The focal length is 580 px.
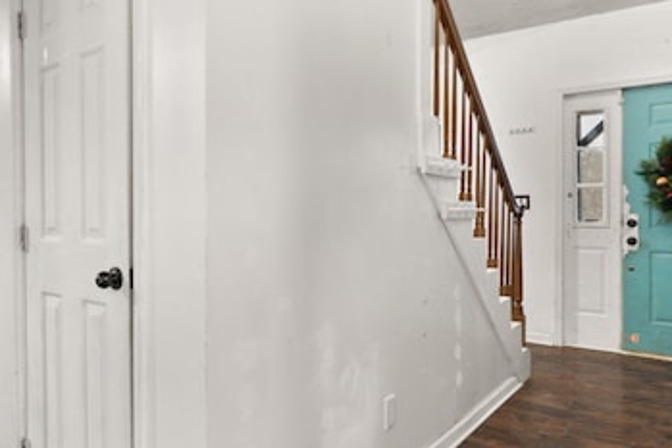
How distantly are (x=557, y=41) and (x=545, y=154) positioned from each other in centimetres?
87

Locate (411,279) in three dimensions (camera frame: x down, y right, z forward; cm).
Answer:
(22, 28, 236)

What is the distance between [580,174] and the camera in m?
4.89

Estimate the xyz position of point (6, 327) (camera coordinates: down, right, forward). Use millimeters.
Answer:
(367, -1154, 1846)

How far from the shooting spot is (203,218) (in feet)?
4.41

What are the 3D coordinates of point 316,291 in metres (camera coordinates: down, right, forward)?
(0.21, -0.07, 1.77)

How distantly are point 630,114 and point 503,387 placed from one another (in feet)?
7.91

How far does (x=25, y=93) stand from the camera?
1.80 metres

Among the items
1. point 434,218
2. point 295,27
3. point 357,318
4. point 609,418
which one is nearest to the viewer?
point 295,27

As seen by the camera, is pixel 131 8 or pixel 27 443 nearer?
pixel 131 8

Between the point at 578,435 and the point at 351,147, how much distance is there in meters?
1.94

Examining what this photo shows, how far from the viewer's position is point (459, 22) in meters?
4.80

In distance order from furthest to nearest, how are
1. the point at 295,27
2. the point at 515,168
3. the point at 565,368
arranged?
the point at 515,168, the point at 565,368, the point at 295,27

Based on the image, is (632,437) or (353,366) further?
(632,437)

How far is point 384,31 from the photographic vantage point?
2.21 m

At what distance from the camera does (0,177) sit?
187cm

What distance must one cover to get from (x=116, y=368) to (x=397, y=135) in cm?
135

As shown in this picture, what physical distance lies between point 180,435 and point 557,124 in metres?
4.22

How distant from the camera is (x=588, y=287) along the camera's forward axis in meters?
4.82

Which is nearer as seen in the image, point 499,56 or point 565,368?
point 565,368

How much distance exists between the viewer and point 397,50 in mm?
2312

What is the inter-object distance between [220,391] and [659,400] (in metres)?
3.04

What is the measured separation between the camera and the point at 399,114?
2.31 m
